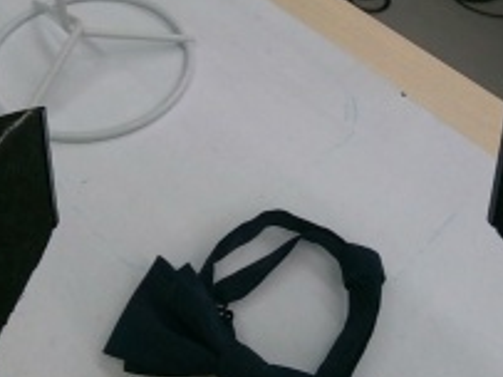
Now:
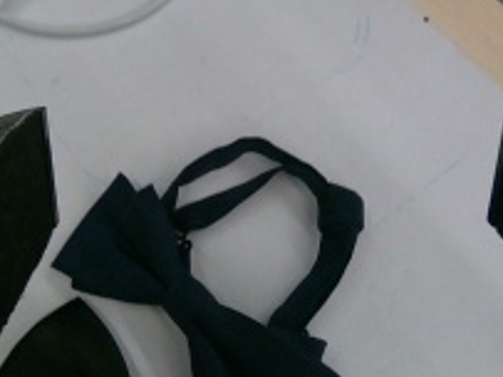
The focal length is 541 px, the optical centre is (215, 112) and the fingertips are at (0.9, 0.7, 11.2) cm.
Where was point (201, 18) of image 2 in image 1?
[208, 113]
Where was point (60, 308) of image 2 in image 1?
out of view
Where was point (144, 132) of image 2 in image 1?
[173, 218]
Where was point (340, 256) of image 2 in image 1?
[370, 307]
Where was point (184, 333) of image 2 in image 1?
out of view
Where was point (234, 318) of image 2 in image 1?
[285, 374]
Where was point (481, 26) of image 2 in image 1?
[451, 95]
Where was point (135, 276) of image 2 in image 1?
[185, 350]
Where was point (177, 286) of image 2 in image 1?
[227, 352]
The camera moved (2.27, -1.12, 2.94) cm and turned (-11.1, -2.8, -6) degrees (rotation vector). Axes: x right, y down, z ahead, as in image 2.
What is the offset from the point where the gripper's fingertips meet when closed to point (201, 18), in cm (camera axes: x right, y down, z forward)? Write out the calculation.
Same point in image 1: (208, 113)
Lens distortion: small
Without the rotation = (208, 113) rotated by (11.1, 2.8, 6) degrees = (240, 8)
Disparity in x = 240 − 201 = 39 px
Pixels from centre = 240 − 215 = 25 px
Depth = (focal length × move right − pixels from centre × move ahead) ÷ disparity = (541 × 2.27 − 25 × 2.94) ÷ 39 = (1228.07 − 73.5) ÷ 39 = 1154.57 ÷ 39 = 29.6 cm
Right of the camera = (x − centre x) × depth ÷ focal length = (201 − 215) × 29.6 ÷ 541 = -0.8 cm
Down from the camera = (y − centre y) × depth ÷ focal length = (18 − 112) × 29.6 ÷ 541 = -5.1 cm
Offset = (right, down, depth) − fingertips = (-0.8, -5.1, 29.6) − (0.9, 0.7, 11.2) = (-1.7, -5.8, 18.4) cm
Between the fingers? no
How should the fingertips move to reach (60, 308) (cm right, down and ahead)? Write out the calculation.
Same point in image 1: out of view, so can't triangulate
Depth by eye ≈ 20.9 cm
Right of the camera = (x − centre x) × depth ÷ focal length = (60 − 215) × 20.9 ÷ 541 = -6.0 cm
Down from the camera = (y − centre y) × depth ÷ focal length = (308 − 112) × 20.9 ÷ 541 = 7.6 cm
Offset = (right, down, depth) − fingertips = (-6.0, 7.6, 20.9) − (0.9, 0.7, 11.2) = (-6.9, 6.9, 9.7) cm
Between the fingers? no
